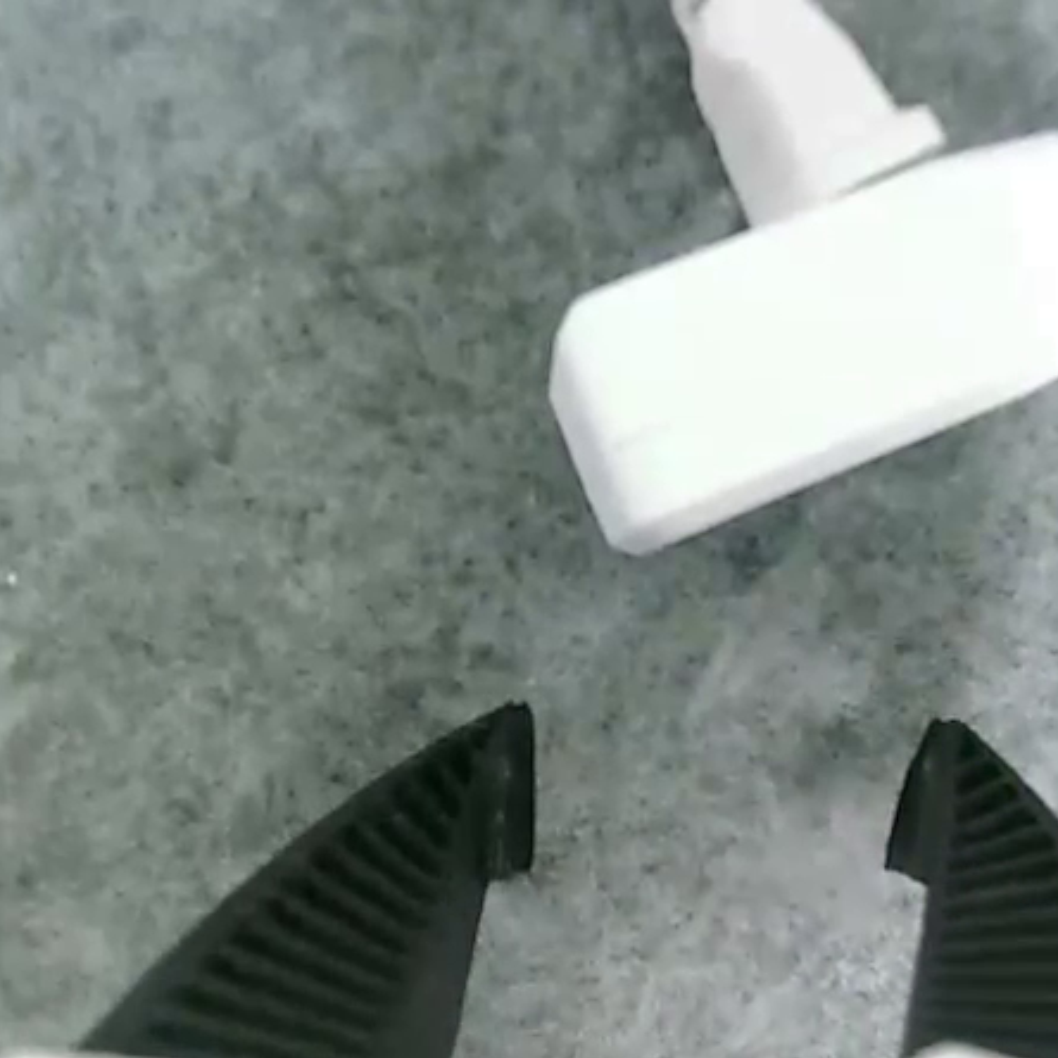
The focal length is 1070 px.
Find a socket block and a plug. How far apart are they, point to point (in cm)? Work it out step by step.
Socket block: pixel (864, 334), depth ≈ 8.6 cm
Plug: pixel (790, 98), depth ≈ 9.5 cm
Gap across the image ≈ 2.3 cm
Depth gap = 9.5 - 8.6 = 0.9 cm
Total distance = √(gap across the image² + depth gap²) = √(2.3² + 0.9²) = 2.5 cm
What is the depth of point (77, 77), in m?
0.111
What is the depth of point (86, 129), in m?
0.112
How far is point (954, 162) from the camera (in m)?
0.089
